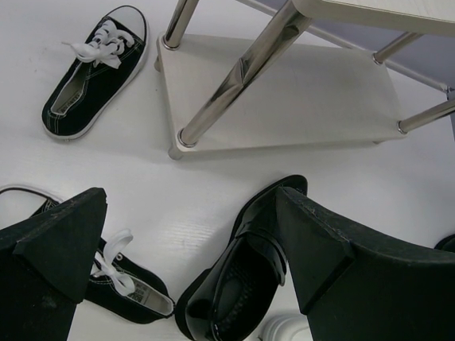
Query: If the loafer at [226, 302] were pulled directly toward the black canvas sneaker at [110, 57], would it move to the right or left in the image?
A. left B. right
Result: A. left
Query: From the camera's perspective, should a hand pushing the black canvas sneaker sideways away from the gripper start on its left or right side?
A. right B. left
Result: A. right
